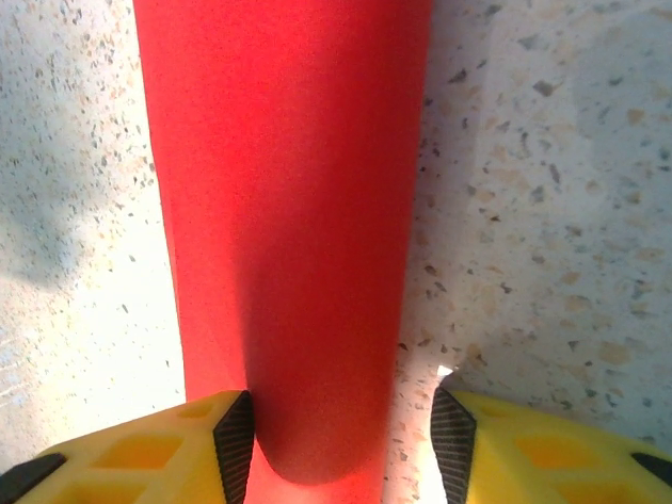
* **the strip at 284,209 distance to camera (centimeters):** 7.8
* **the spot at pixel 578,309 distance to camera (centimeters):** 7.1
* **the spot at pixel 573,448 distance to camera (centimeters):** 6.6
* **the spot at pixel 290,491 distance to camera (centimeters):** 10.6
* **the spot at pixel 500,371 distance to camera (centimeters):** 8.2
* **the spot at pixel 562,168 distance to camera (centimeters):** 6.6
